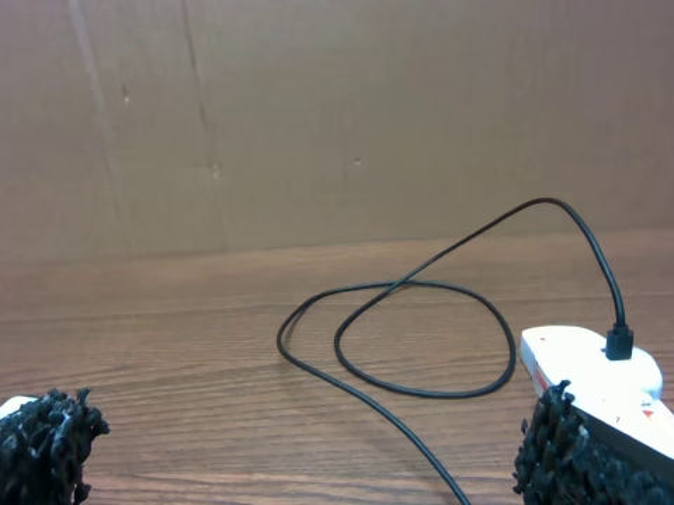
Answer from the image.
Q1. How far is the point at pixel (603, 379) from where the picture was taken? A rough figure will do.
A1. That's 284 mm.

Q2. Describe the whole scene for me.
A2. A black cord lies looped on a brown wood-grain tabletop, with one end rising and curving down into a white block on the right. Dark, bumpy gripper fingers show at the lower left and lower right corners. A plain tan panel with a few small marks fills the background.

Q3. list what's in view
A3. A black cable plugged into a white power strip or outlet block, a wood-grain surface, a plain tan backdrop, and two dark, rough-textured gripper fingers.

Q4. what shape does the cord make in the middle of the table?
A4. a rounded loop

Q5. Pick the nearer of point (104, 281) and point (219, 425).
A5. Point (219, 425), it seems.

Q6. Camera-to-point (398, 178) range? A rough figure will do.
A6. It's roughly 587 mm from the lens.

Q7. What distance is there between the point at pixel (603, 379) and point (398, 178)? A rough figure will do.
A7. Best guess: 358 mm.

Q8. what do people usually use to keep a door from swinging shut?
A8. a doorstop

